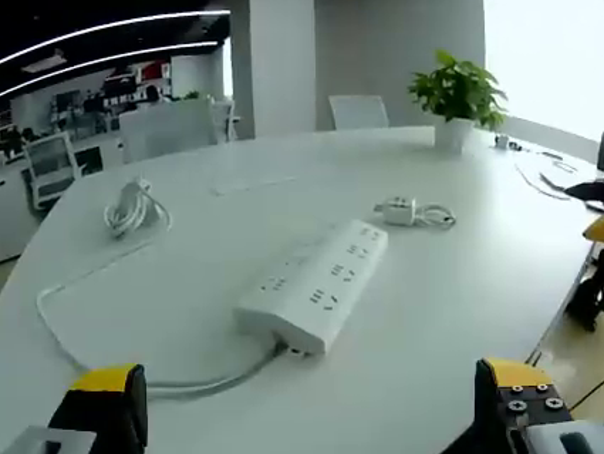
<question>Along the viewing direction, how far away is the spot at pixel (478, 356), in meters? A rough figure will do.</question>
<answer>0.22 meters.</answer>
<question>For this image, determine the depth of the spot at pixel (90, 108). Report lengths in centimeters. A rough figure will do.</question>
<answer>About 405 centimeters from the camera.</answer>
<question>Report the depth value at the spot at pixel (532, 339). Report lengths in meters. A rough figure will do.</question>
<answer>Around 0.22 meters.</answer>
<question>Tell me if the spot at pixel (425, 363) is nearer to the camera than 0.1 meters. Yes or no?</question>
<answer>no</answer>
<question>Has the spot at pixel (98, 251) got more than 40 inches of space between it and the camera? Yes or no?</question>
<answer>no</answer>
